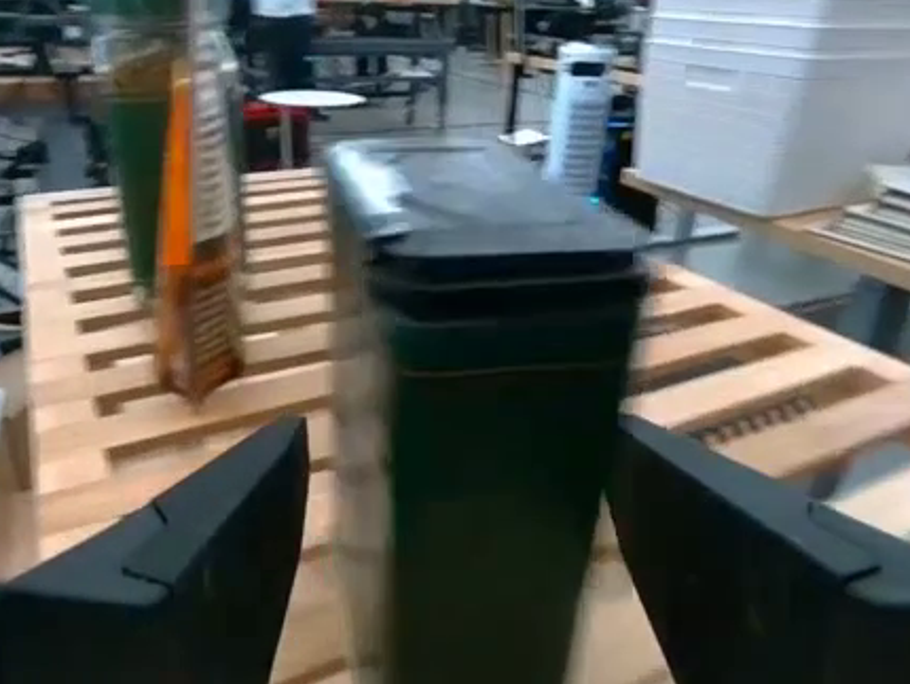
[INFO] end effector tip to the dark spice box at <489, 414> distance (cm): 3.1
